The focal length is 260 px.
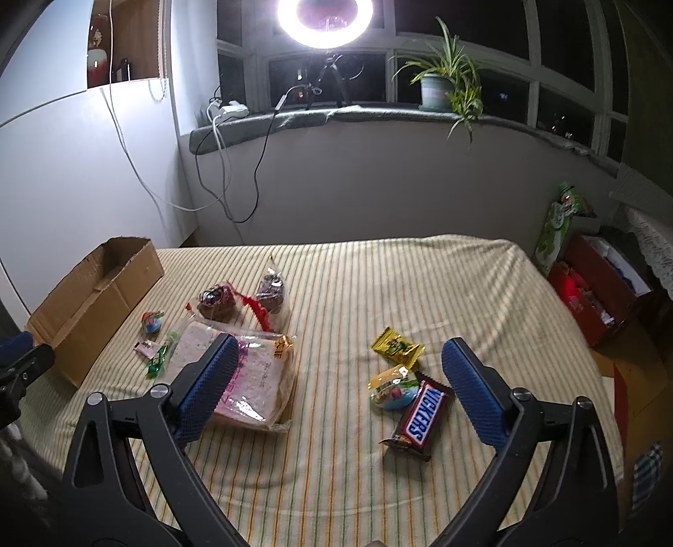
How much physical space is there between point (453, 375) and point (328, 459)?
12.9 centimetres

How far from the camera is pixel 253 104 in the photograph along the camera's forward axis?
113.4 cm

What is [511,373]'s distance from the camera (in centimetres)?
19.7

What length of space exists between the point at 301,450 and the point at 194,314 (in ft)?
0.652

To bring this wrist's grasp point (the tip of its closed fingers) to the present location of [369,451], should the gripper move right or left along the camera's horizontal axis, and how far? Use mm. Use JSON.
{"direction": "right", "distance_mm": 22}

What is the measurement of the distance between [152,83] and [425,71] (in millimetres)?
722

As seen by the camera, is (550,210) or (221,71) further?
(221,71)

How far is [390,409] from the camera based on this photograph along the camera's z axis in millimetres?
188

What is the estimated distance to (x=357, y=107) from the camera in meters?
0.597

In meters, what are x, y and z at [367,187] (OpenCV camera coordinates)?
(0.077, -0.209, 0.665)

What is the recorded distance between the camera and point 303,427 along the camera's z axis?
17.8 cm

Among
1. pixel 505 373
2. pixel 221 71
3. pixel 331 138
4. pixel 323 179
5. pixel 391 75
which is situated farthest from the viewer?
pixel 391 75

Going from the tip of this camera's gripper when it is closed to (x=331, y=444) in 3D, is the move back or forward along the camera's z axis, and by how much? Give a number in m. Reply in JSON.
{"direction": "forward", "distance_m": 0.037}

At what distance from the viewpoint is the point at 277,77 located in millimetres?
1103

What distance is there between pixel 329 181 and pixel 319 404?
1.896 feet

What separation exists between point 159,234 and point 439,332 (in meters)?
0.706

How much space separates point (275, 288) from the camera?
0.263 meters

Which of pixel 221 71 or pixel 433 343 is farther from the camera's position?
pixel 221 71

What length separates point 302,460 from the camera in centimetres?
15.4

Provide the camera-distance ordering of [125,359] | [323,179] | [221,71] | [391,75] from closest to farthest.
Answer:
[125,359], [323,179], [221,71], [391,75]

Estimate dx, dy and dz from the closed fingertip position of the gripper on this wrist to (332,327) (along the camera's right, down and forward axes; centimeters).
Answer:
(-0.7, 2.7, 13.9)

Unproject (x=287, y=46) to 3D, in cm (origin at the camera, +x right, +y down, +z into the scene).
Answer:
(-26.3, -113.1, 95.7)

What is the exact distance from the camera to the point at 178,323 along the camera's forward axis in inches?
10.79

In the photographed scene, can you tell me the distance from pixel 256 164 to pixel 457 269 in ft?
1.869

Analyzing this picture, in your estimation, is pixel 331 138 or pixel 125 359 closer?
pixel 125 359

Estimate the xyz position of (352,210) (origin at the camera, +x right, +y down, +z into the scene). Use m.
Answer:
(0.040, -0.156, 0.706)

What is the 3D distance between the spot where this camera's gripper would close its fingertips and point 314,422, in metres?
0.106
